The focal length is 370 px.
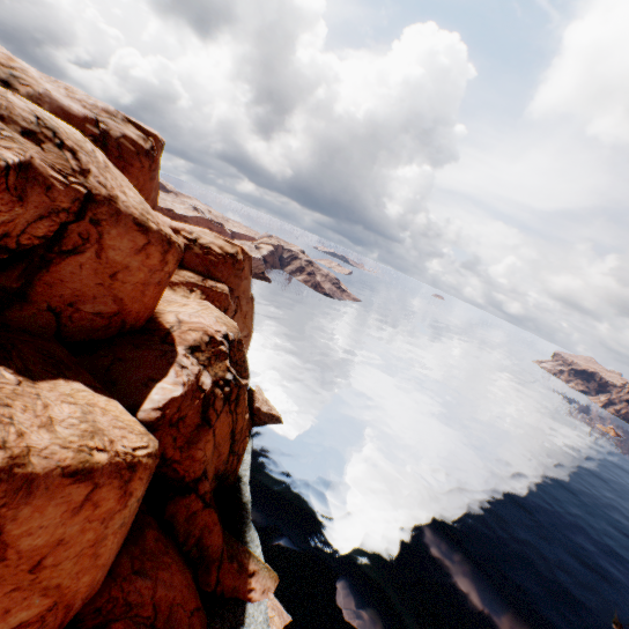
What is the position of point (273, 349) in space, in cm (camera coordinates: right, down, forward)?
(-801, 729, 7457)

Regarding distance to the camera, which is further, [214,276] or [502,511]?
[502,511]

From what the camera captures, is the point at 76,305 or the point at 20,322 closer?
the point at 20,322

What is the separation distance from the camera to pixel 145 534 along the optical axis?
73.0 ft

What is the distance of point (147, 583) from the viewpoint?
20.5m

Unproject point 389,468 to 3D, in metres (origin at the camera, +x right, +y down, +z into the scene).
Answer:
(10.51, 21.65, 50.29)

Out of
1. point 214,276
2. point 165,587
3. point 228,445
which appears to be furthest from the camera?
point 214,276

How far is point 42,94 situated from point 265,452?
1477 inches

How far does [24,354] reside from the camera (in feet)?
58.7

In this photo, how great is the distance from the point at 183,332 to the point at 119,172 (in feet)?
41.0

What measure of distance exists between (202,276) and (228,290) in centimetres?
337

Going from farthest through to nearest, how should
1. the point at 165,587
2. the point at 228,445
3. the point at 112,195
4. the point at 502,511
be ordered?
1. the point at 502,511
2. the point at 228,445
3. the point at 112,195
4. the point at 165,587

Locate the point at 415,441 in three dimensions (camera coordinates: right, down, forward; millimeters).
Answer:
(17262, 21588, 60983)

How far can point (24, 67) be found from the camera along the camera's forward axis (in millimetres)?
26142

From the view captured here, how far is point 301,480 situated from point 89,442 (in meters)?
29.2

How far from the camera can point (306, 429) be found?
5188 centimetres

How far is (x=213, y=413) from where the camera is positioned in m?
27.5

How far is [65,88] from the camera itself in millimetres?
28878

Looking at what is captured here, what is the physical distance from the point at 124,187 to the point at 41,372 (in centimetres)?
1422

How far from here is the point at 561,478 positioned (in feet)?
228

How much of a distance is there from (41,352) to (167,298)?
53.2 feet

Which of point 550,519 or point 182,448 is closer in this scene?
point 182,448

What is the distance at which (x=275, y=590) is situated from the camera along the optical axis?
28.6 m
